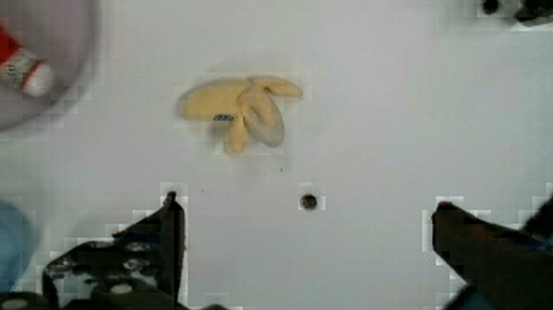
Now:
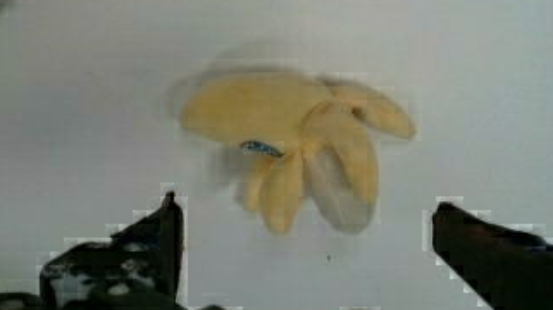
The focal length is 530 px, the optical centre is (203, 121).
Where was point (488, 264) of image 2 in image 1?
on the gripper
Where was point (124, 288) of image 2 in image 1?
on the gripper
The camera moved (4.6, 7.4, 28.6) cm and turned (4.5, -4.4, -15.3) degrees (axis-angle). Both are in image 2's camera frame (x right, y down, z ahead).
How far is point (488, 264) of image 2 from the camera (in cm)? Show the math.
In image 1: it moves with the camera, so can't triangulate
Depth ~ 13.8 cm
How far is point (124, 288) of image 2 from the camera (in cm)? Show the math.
In image 1: it moves with the camera, so can't triangulate
Depth ~ 10.1 cm
